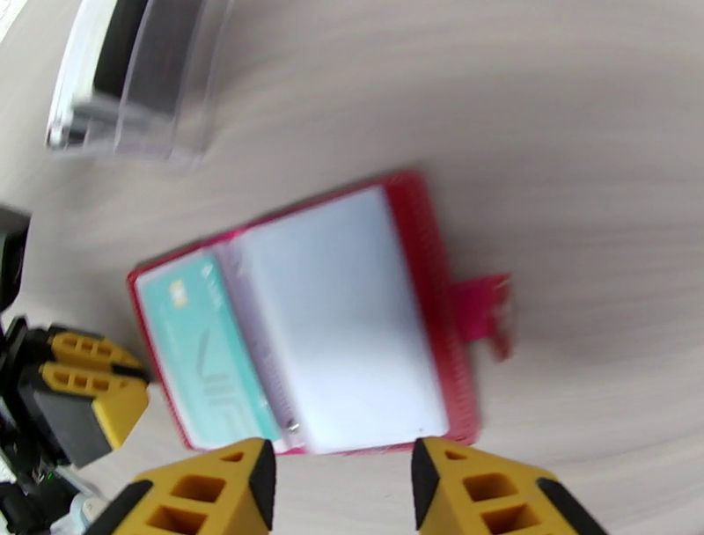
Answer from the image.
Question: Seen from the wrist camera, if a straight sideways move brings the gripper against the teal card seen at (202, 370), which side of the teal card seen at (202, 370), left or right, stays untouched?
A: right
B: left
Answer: B

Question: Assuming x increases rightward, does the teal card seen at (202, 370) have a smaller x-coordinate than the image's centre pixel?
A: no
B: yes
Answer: B

